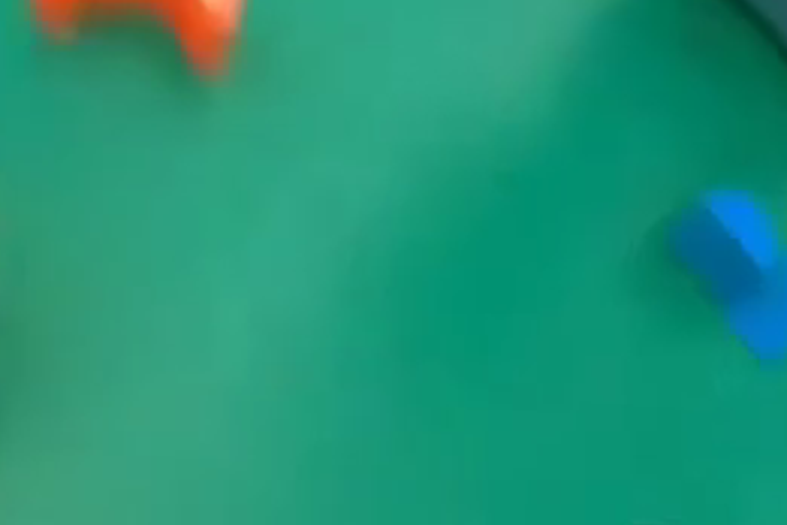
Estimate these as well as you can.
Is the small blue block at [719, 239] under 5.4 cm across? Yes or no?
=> yes
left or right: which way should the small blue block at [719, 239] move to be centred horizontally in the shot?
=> left
